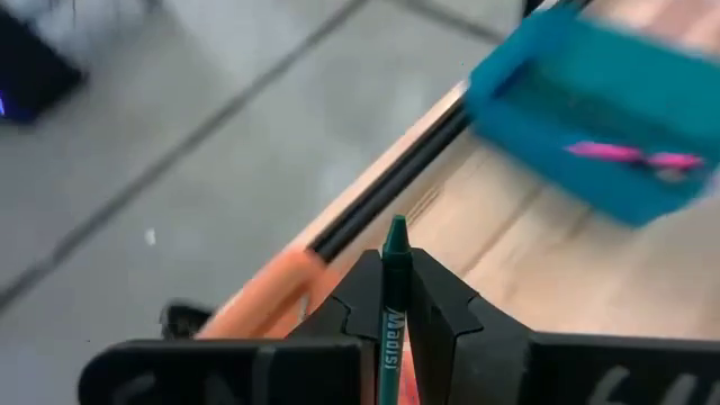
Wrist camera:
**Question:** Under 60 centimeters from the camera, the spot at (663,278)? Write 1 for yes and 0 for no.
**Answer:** 1

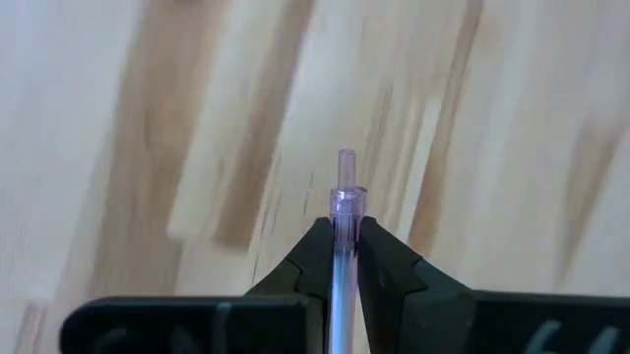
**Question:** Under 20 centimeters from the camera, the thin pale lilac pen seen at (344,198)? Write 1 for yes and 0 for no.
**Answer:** 1

